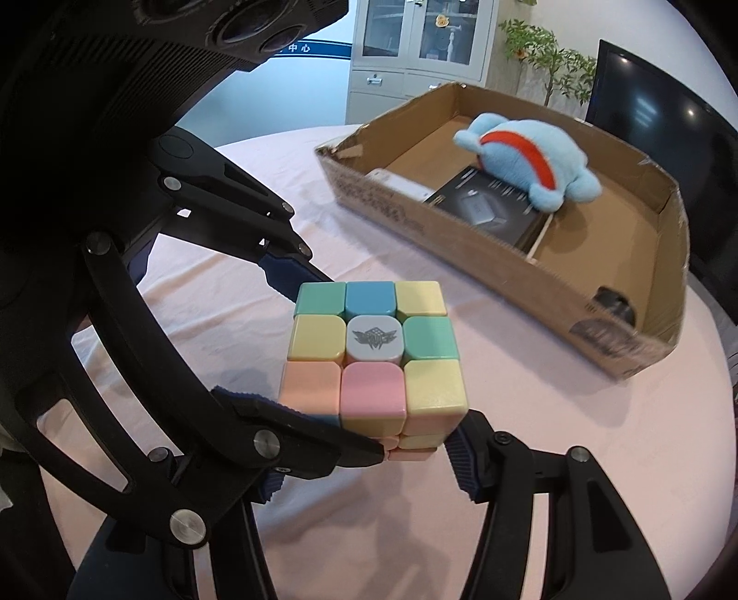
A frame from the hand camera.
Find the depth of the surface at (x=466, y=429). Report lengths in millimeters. It's roughly 80 millimeters from the lens.
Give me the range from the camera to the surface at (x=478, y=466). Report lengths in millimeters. Close to 66 millimeters.
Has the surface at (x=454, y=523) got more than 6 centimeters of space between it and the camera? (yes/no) Yes.
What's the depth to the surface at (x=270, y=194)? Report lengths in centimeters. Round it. Approximately 12 centimeters.
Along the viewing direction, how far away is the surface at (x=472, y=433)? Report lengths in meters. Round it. Around 0.08 meters.
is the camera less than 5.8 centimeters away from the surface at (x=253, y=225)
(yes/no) No.
